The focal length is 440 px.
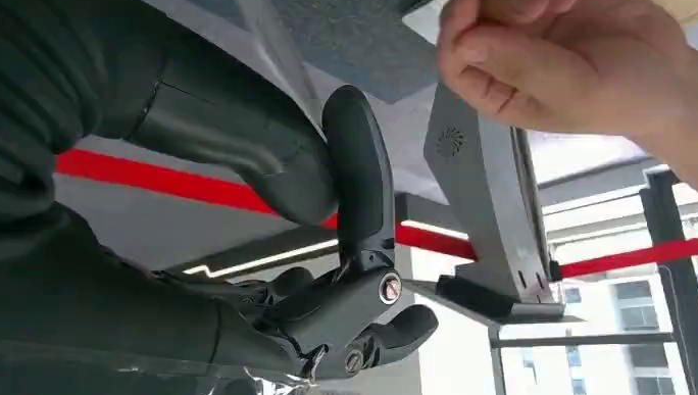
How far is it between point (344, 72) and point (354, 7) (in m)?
0.390

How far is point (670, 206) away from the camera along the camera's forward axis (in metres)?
2.933

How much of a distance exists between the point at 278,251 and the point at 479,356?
6.934ft

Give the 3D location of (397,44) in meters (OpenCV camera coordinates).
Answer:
(0.184, -0.578, 1.662)

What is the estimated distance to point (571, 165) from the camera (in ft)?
9.490

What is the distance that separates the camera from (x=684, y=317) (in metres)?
2.655

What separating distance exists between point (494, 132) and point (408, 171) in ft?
5.380

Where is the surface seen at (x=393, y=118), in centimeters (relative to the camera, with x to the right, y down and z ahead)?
(22.7, -39.8, 223.8)

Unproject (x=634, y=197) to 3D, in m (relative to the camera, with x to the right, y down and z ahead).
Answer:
(2.117, 0.000, 3.188)

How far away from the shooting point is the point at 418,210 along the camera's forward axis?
3402 mm

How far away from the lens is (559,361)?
10.946ft

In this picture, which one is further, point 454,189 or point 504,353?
point 504,353

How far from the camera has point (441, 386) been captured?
3117 millimetres

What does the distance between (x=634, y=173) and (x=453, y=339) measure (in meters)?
1.755

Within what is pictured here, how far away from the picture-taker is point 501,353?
3.663 metres

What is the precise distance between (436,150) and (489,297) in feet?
1.537

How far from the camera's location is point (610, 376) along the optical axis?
3084 millimetres

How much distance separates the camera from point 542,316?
106.0 cm

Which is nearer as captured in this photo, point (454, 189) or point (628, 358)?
point (454, 189)

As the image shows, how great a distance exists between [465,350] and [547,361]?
0.644m
